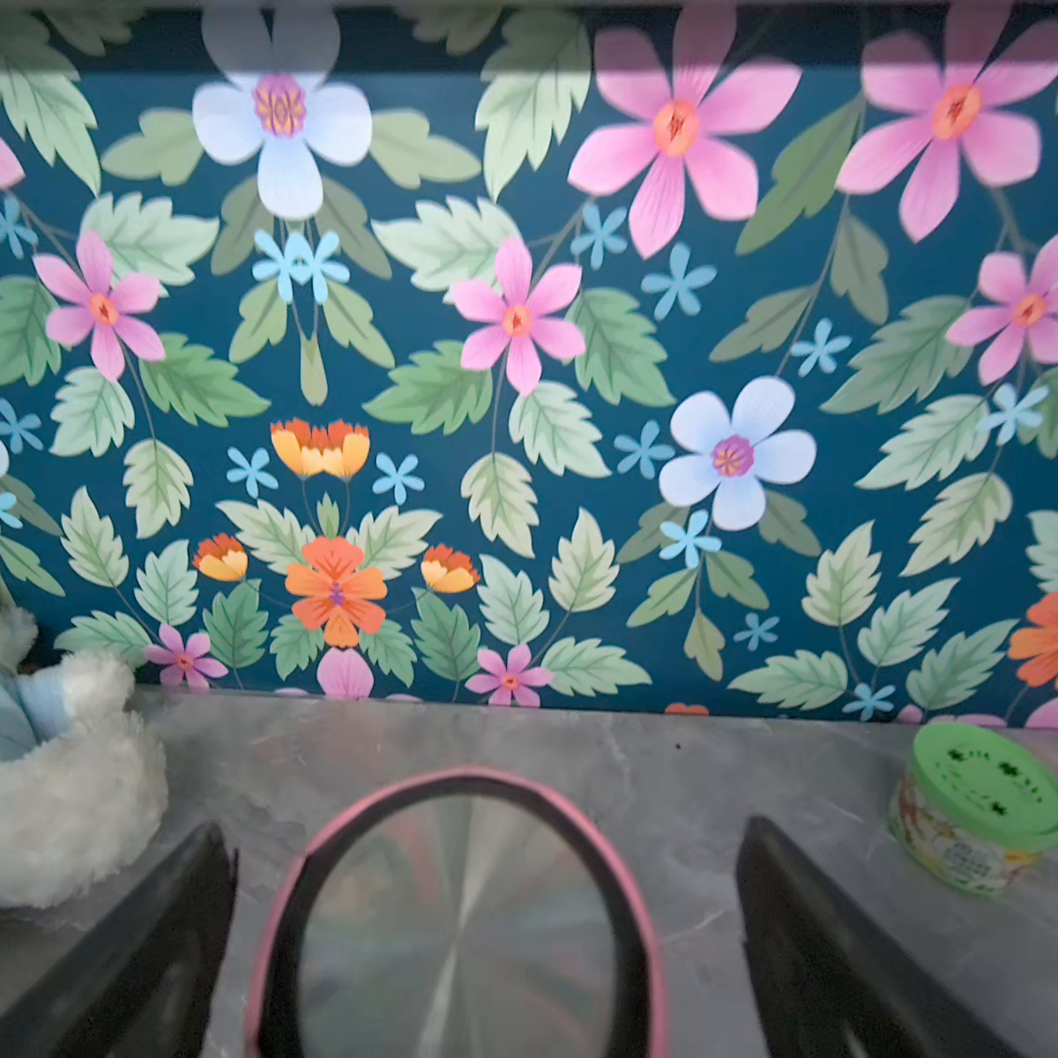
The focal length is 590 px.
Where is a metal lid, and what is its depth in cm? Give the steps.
Pixel: (458, 923)
Endpoints: (278, 913), (644, 913)
Apparent size = 644 - 278 = 366 px
Real size ≈ 5.8 cm
Depth = focal length * real size / apparent size = 590 * 5.8 / 366 = 9.3 cm
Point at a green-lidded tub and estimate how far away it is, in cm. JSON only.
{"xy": [974, 817], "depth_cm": 29.9}
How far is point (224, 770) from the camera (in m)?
0.38
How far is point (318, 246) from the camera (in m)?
0.31
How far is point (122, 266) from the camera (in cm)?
32.2
